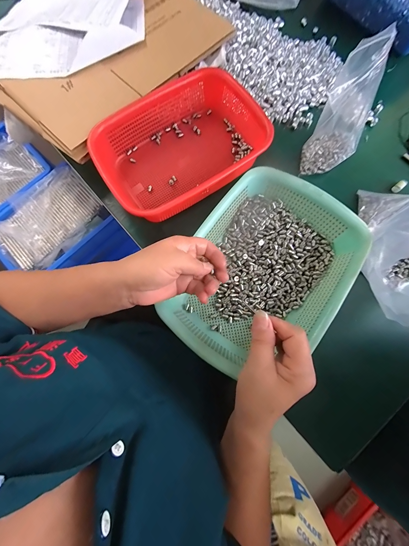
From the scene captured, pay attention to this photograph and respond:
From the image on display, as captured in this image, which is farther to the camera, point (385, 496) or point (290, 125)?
point (290, 125)

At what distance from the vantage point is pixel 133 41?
45.0 centimetres

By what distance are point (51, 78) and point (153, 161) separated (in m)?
0.224

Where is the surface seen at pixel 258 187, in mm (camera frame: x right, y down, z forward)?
(91, -144, 391)

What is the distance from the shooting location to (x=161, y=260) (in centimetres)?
25.0

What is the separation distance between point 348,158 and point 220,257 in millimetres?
375

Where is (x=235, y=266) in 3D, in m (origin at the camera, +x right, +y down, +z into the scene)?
(0.054, -0.012, 0.399)

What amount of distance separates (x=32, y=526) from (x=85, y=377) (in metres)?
0.093

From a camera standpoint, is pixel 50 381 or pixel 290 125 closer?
pixel 50 381

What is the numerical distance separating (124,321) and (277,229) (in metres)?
0.344

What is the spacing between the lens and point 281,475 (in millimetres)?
816

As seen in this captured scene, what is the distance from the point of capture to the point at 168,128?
474 millimetres

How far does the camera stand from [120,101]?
1.473ft

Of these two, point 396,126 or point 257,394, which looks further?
point 396,126

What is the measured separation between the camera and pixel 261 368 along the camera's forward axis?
228mm

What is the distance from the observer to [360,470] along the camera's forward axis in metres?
0.412

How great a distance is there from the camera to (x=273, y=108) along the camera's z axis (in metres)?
0.478

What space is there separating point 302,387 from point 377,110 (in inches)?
22.78

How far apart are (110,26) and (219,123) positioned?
261 mm

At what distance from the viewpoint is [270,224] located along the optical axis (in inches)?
15.77

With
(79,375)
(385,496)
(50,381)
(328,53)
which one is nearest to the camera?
(50,381)

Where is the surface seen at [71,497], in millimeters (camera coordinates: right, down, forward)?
(-87, 146, 151)

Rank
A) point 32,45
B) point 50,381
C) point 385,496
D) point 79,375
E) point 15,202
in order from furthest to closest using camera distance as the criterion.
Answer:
point 15,202 > point 32,45 > point 385,496 > point 79,375 > point 50,381
